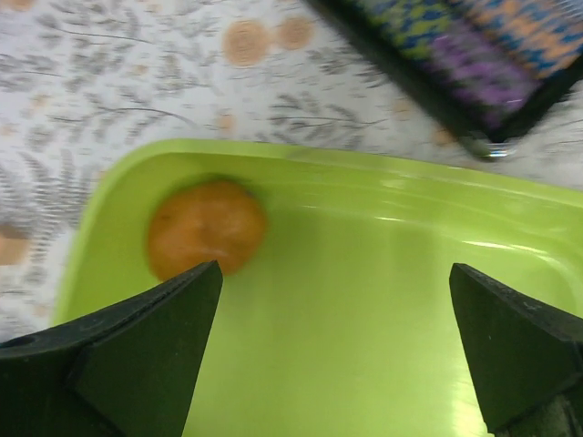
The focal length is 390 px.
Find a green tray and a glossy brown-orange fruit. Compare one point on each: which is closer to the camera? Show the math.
Green tray: pixel (333, 359), depth ~ 28.2 cm
Glossy brown-orange fruit: pixel (210, 223), depth ~ 24.9 cm
Depths: 24.9 < 28.2
Closer: glossy brown-orange fruit
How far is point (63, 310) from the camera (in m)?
0.231
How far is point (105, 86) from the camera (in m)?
0.330
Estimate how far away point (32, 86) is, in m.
0.342
